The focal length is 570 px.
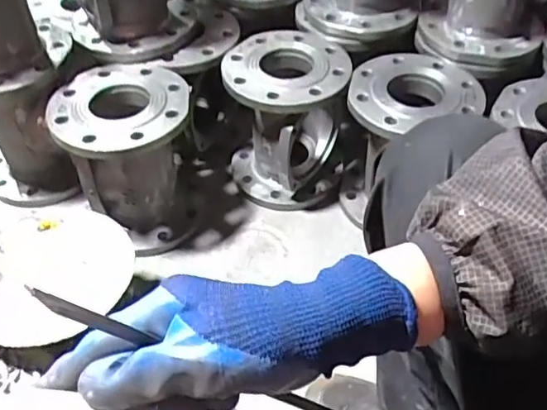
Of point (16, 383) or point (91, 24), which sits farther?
point (91, 24)

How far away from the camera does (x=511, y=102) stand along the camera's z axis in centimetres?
79.1

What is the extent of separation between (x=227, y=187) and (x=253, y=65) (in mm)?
251

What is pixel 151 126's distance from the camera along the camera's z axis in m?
0.76

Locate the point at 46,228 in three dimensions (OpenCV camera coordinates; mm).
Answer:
(-239, 25, 613)

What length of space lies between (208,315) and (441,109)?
0.60 m

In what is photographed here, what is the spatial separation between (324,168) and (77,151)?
427mm

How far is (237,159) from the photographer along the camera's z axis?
102.7 cm

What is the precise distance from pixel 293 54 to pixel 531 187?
2.111 ft

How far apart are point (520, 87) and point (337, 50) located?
0.926ft

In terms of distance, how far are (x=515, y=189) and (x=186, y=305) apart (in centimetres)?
18.2

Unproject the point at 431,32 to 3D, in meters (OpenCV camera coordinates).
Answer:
(0.242, -0.264, 0.861)

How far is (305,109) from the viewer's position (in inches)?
31.23

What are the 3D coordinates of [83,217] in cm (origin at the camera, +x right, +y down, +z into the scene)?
(-20.2, 1.4, 61.9)

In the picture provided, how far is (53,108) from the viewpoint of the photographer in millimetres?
794

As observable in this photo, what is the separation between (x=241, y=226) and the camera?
0.95 meters

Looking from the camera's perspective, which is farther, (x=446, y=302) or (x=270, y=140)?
(x=270, y=140)

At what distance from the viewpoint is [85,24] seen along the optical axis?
0.87 meters

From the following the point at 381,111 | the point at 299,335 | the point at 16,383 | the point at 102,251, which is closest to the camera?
the point at 299,335

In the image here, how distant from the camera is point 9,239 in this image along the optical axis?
0.60m

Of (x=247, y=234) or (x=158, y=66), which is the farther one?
(x=247, y=234)

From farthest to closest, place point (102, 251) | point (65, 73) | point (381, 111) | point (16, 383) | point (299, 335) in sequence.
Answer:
1. point (65, 73)
2. point (381, 111)
3. point (102, 251)
4. point (16, 383)
5. point (299, 335)

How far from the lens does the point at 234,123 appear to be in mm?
1072
